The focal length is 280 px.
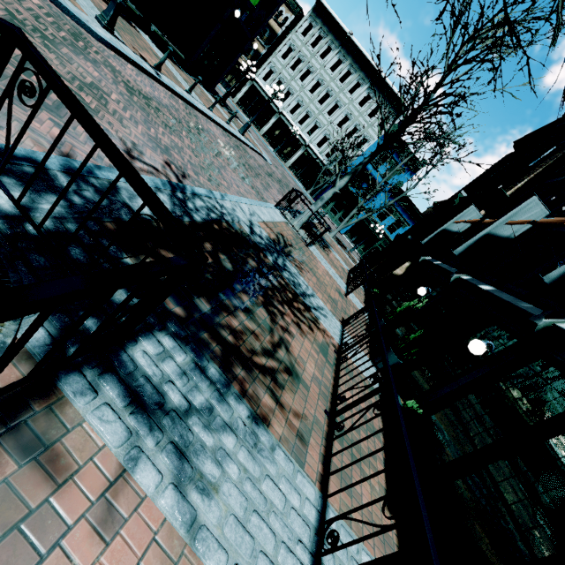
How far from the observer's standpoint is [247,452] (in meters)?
2.51

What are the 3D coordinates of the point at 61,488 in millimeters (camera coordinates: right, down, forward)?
(-1153, 1075, 1473)

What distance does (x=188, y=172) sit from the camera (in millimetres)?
6352

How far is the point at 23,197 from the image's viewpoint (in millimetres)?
2197

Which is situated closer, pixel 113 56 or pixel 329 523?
pixel 329 523

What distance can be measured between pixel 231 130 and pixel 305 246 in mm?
9254

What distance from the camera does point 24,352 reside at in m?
1.72

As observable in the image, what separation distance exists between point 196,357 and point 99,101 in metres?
5.25

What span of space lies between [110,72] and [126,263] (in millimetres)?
6443

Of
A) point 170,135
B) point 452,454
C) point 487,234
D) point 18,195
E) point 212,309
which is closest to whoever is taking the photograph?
point 18,195

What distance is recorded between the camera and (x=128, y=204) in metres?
3.50

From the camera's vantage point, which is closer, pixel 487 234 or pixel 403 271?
pixel 487 234

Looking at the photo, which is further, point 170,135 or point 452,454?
point 170,135

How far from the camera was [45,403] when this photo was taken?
1.64 meters

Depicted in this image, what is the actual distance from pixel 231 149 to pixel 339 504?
12982 millimetres

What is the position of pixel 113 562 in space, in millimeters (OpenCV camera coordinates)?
(-865, 1434, 1445)

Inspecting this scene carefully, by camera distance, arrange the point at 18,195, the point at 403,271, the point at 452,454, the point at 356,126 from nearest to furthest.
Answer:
the point at 18,195 → the point at 452,454 → the point at 403,271 → the point at 356,126

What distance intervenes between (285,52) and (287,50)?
254 millimetres

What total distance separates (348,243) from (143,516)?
34.7 meters

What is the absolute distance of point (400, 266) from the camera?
51.3 ft

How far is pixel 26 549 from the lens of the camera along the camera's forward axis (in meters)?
1.27

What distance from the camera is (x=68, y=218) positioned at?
2617 millimetres

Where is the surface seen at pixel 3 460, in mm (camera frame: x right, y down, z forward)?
(-1358, 867, 1377)
